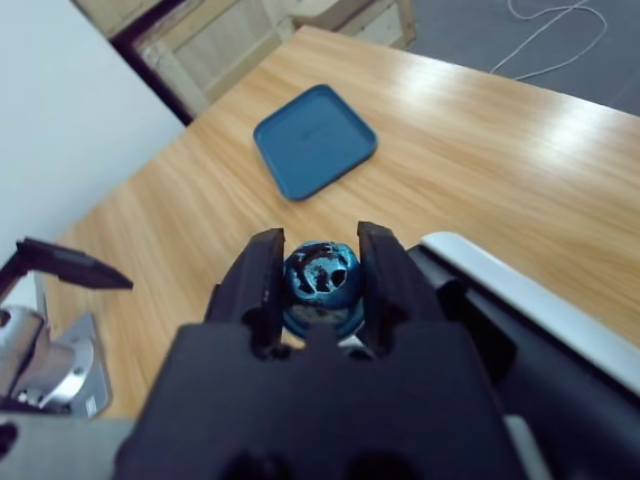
Which is nearer to us in this shot, point column 505, row 386 or point column 116, row 377?
[A] point column 116, row 377
[B] point column 505, row 386
Answer:
[B]
How far does the camera sit from point column 150, row 73?
[A] 88.6 centimetres
[B] 161.0 centimetres
Answer:
[A]
Does point column 520, row 403 or point column 537, row 166 sit farther from the camera?
[A] point column 520, row 403
[B] point column 537, row 166
Answer:
[B]
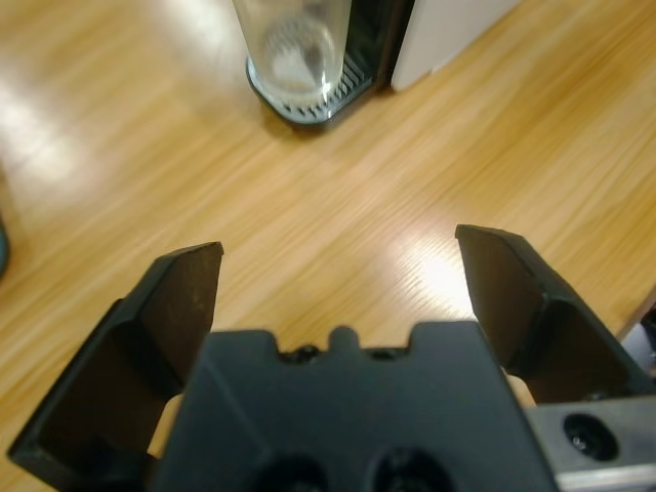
Which is nearer to us in this shot, point column 110, row 449 or point column 65, row 208?
[A] point column 110, row 449
[B] point column 65, row 208
Answer:
[A]
How far does the camera sit from point column 336, row 303?
[A] 23.6 centimetres
[B] 13.4 centimetres
Answer:
[A]
